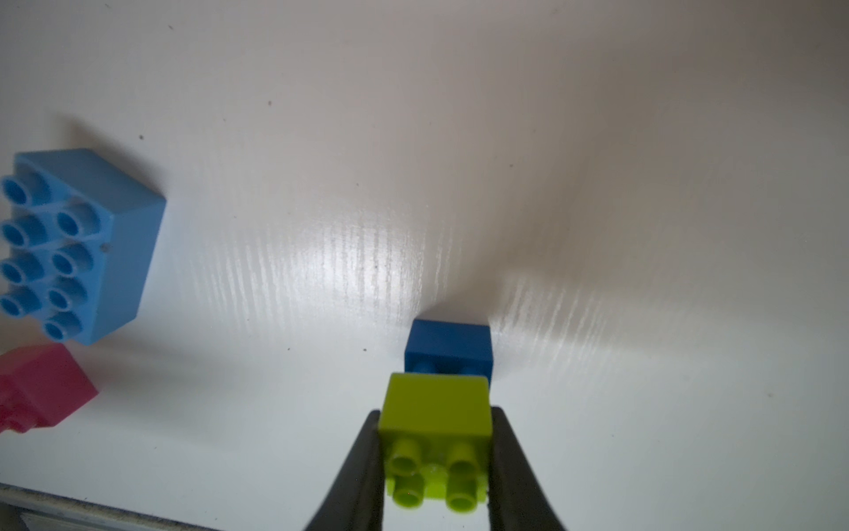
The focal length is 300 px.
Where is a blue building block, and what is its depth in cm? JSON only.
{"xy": [446, 347], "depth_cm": 11.0}
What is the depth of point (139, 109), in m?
0.101
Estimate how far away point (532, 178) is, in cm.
10.2
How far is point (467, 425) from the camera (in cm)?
7.8
